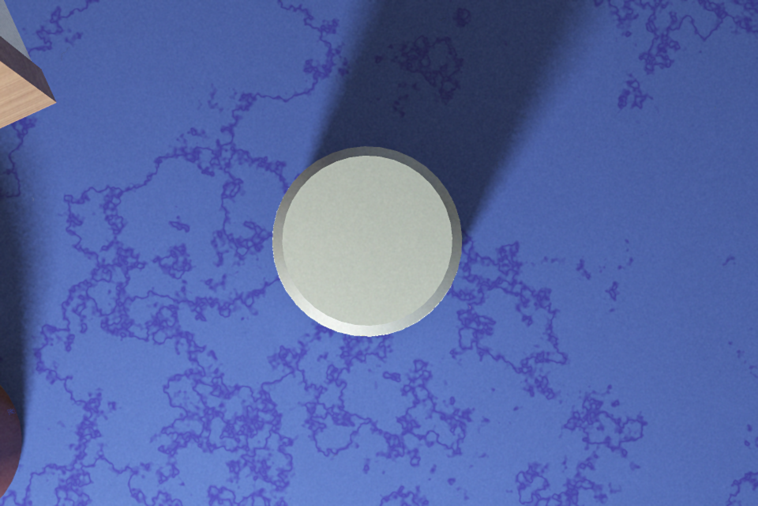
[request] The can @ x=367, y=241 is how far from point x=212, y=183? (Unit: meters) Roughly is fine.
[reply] 0.13 m
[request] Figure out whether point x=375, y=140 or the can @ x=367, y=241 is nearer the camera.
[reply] The can @ x=367, y=241
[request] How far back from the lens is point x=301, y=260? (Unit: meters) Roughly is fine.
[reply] 0.70 m
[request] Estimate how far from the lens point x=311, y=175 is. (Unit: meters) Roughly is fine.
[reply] 0.70 m
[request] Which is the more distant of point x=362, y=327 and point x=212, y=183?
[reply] Point x=212, y=183
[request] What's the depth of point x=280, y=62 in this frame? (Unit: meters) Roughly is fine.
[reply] 0.81 m
